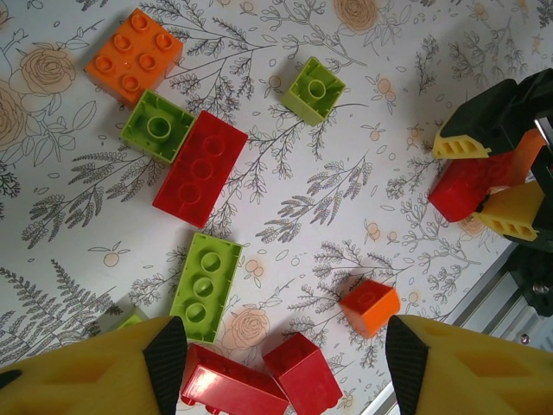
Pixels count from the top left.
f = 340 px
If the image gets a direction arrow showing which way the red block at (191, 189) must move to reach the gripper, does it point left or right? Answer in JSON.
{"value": "right"}

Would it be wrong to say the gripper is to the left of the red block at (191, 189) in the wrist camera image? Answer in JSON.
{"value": "yes"}

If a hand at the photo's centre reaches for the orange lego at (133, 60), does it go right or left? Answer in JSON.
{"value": "left"}

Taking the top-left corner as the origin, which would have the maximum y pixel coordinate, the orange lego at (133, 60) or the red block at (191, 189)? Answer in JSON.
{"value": "the red block"}

